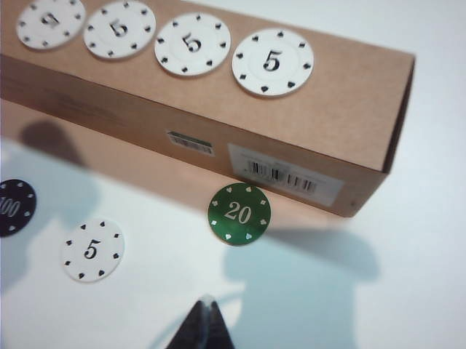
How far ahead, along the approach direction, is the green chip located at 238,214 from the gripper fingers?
Around 9.7 cm.
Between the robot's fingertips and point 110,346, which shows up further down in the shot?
Point 110,346.
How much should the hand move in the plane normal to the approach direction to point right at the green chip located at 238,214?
Right by 0.8 cm; down by 4.6 cm.
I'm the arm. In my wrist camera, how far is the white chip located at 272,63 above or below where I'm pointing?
Up by 4.4 cm.
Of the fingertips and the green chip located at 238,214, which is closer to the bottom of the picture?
The fingertips.
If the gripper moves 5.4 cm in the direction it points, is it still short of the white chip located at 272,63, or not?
Yep.
